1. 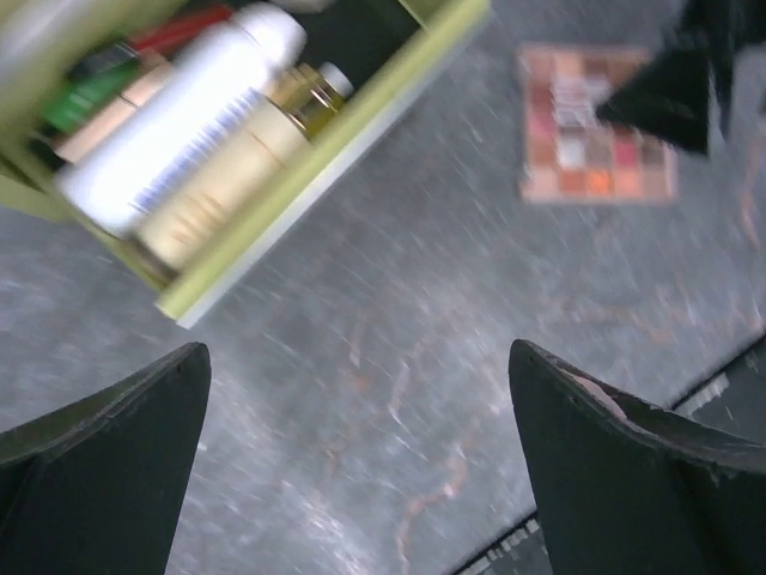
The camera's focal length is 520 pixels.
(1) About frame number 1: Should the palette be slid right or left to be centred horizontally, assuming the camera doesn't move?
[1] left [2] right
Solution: [1] left
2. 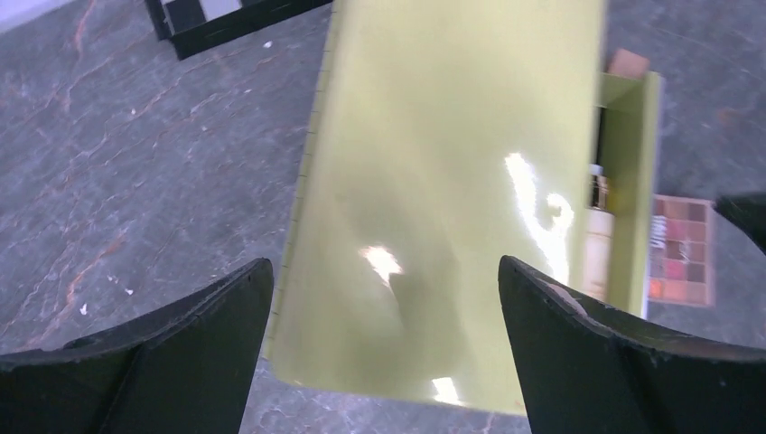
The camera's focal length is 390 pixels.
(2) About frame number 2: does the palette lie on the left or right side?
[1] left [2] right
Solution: [2] right
